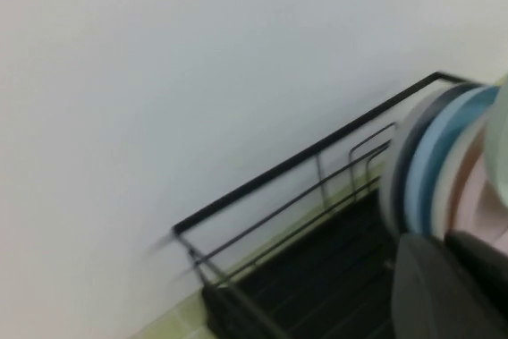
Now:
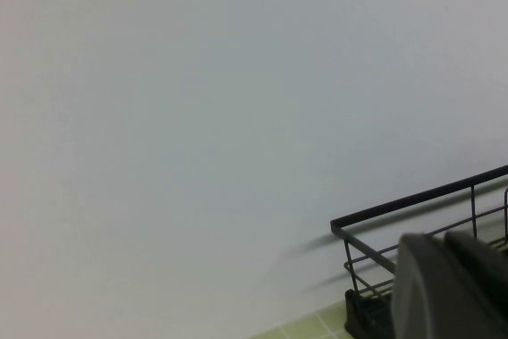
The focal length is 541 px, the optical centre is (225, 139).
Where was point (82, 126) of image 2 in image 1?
out of view
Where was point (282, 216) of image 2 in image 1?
[113, 236]
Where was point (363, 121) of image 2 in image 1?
[195, 114]
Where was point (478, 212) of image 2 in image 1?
[324, 173]
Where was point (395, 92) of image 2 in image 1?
[228, 76]
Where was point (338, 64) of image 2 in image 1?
[155, 58]
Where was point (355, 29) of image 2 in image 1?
[170, 14]
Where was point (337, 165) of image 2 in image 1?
[171, 167]
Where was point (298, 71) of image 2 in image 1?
[104, 75]
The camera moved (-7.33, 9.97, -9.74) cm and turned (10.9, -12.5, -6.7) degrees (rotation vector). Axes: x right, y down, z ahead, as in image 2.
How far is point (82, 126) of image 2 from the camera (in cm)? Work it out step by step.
Match in image 1: out of view, so can't triangulate
Depth ≈ 49.6 cm
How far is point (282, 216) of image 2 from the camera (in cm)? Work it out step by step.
Match in image 1: (113, 236)
Lens distortion: small
Without the rotation = (113, 236) rotated by (-10.9, 12.5, 6.7) degrees = (213, 336)
Shift in y = 336 − 216 = 120 px
Pixels from centre = 336 − 139 = 197 px
Depth = (focal length × move down − pixels from centre × move ahead) / shift = (541 × 9.97 − 197 × (-9.74)) / 120 = (5393.77 − (-1918.78)) / 120 = 7312.55 / 120 = 60.9 cm
